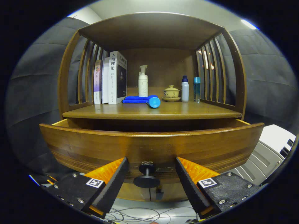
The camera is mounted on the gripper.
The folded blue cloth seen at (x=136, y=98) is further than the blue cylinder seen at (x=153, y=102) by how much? The folded blue cloth seen at (x=136, y=98) is 5.5 inches farther back.
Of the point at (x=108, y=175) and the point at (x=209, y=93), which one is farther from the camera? The point at (x=209, y=93), by depth.
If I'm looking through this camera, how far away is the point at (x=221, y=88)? Close to 11.8 inches.
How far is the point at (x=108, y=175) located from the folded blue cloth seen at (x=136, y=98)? Around 14.2 inches, point to point.
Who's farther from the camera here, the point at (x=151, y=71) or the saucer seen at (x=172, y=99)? The point at (x=151, y=71), it's more distant.
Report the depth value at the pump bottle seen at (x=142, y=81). Estimated at 17.3 inches.
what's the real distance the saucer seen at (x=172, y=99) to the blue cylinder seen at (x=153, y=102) I'd say 7.2 inches.
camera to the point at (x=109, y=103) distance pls About 15.8 inches from the camera.
